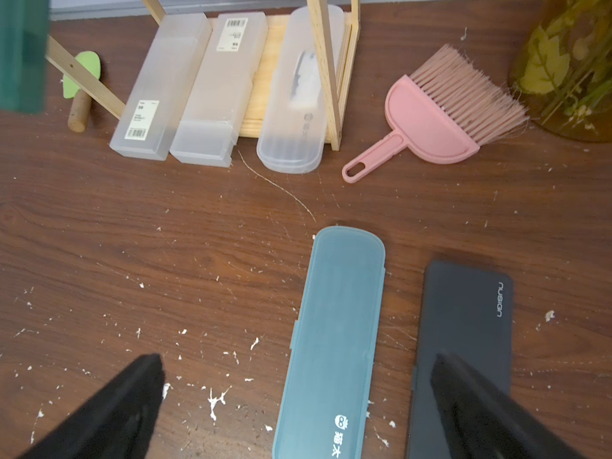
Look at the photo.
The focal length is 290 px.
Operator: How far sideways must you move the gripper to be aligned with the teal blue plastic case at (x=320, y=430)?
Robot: Right by 32 millimeters.
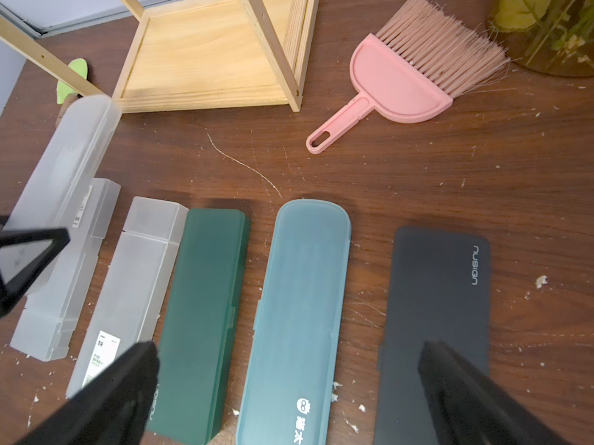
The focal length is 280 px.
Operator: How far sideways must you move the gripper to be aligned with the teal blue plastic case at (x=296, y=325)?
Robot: Right by 19 millimeters.
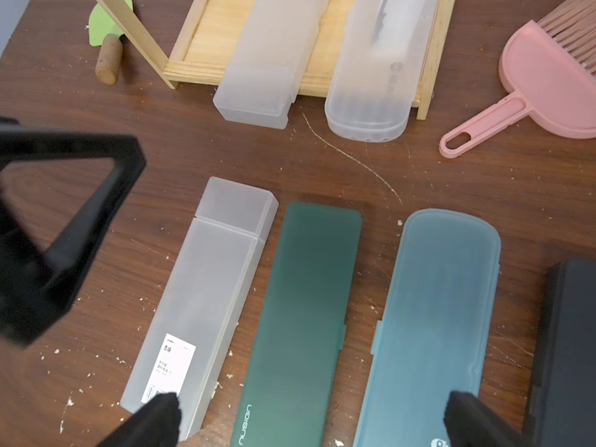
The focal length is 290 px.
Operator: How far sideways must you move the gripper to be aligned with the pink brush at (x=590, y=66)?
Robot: Right by 260 millimeters.
